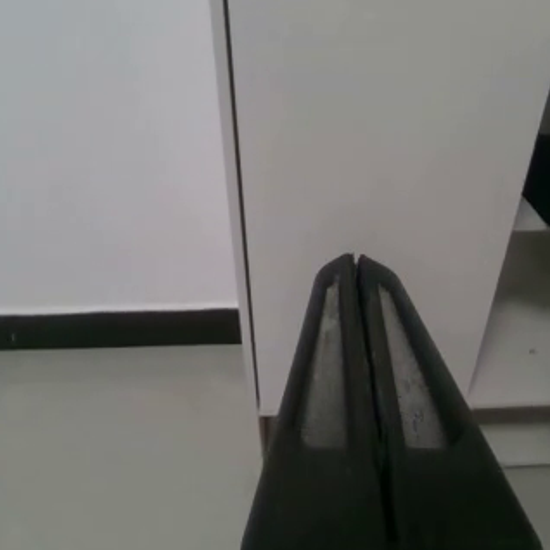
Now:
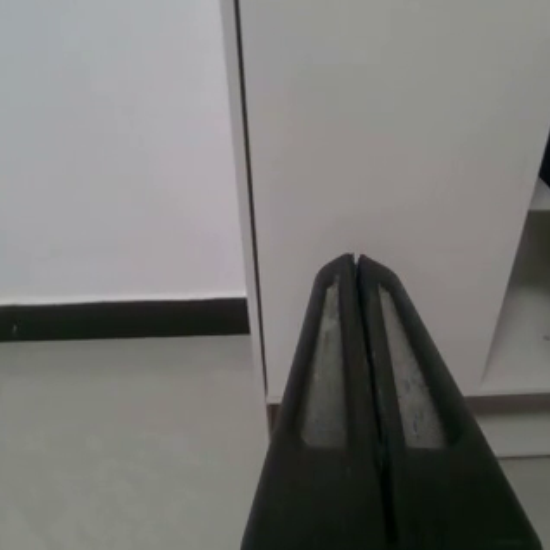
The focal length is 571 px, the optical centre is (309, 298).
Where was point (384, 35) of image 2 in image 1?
[370, 71]
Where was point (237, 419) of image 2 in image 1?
[230, 428]
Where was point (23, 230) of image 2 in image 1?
[21, 243]
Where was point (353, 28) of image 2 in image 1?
[341, 65]
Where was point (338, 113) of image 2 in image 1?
[326, 143]
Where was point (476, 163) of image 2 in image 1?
[459, 190]
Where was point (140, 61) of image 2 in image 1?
[138, 81]
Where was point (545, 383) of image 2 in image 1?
[529, 396]
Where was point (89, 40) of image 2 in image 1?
[87, 61]
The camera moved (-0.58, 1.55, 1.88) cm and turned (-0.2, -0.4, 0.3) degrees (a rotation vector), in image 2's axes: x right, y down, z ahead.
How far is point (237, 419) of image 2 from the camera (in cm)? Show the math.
Same point in image 1: (230, 428)
Lens distortion: small
With the camera's turn undone = (230, 428) rotated by (0.2, 0.4, -0.3) degrees = (235, 426)
Shift in y = 426 - 419 = 7 px, too small to triangulate
Estimated depth ≈ 79.4 cm
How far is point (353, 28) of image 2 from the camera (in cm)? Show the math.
Same point in image 1: (341, 65)
Lens distortion: small
With the camera's turn undone = (341, 65) rotated by (0.2, 0.4, -0.3) degrees = (344, 62)
Shift in y = 62 - 28 = 34 px
Pixels from centre = 62 - 298 = -236 px
Depth = (focal length · move down - pixels from centre · move ahead) / shift = (571 · 1.55 - (-236) · 1.88) / 34 = (885.05 - (-443.68)) / 34 = 1328.73 / 34 = 39.1 cm
